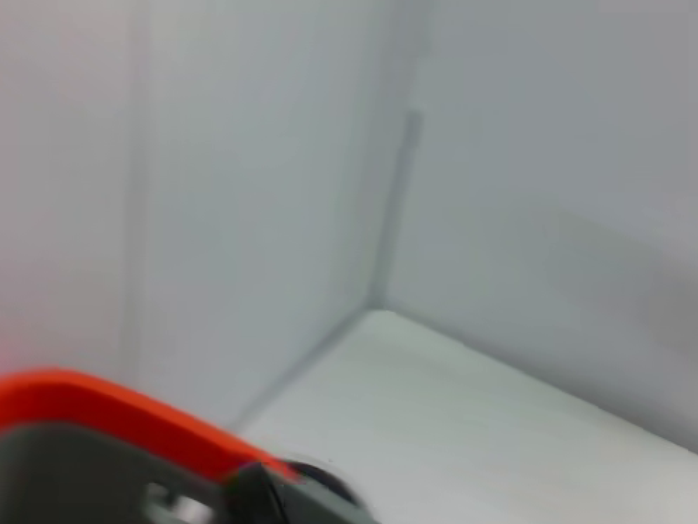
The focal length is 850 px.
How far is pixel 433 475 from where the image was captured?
0.68 metres

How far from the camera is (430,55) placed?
743 mm

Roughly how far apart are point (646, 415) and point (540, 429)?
0.393ft

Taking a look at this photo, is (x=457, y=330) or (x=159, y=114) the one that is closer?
(x=159, y=114)

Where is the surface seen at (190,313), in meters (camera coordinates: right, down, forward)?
(-0.103, 0.034, 0.550)

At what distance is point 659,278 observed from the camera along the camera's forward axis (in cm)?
74.6

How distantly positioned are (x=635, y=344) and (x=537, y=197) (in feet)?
0.53

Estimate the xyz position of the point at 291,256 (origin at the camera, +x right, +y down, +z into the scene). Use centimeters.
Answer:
(-4.5, -0.4, 66.3)

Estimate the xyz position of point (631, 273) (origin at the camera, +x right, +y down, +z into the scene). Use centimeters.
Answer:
(24.4, 1.0, 75.4)

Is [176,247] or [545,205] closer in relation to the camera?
[176,247]

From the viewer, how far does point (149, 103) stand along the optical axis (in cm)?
43.4

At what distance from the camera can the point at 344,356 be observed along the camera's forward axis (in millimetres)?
785

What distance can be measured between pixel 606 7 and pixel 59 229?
1.530 feet

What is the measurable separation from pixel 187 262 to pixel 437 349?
1.191 ft

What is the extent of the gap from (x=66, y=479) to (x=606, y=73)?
20.05 inches

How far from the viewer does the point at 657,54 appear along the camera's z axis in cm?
67.4

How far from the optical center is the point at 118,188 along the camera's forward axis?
43.7cm

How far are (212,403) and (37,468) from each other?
0.22 metres

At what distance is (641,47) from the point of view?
2.221 feet

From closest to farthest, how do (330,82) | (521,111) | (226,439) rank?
(226,439), (330,82), (521,111)

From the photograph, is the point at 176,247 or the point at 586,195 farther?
the point at 586,195

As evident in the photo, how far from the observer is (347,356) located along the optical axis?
2.580 feet

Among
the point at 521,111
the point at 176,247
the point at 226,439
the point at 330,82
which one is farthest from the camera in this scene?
the point at 521,111
